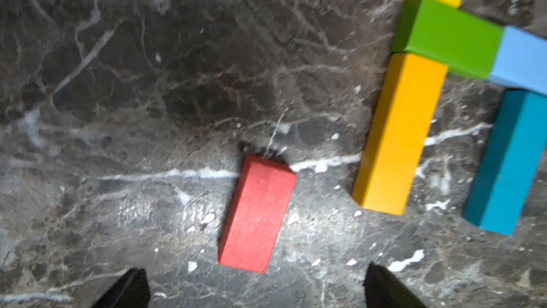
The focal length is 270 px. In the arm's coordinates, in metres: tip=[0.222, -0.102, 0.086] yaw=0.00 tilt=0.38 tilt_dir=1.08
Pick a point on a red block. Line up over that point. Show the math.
Red block: at (258, 215)
Going straight down, the gripper lands at: (232, 203)
Offset right in the image: about 0.014 m
Offset up in the image: about -0.007 m
Image right, in the arm's axes = (cos(yaw), sin(yaw)) = (cos(0.00), sin(0.00)) = (1.000, 0.000)
Image up, in the arm's axes = (-sin(yaw), cos(yaw)) = (0.000, 1.000)
Move = offset right * image right + offset up * image up = 0.014 * (1.000, 0.000) + (-0.007) * (0.000, 1.000) = (0.014, -0.007) m
Target = tip + move = (0.222, -0.102) + (0.014, -0.007) = (0.236, -0.109) m
Length of the move = sqrt(0.014^2 + (-0.007)^2) = 0.016 m
Lined up already (within 0.02 m)? 0.016 < 0.02, so yes
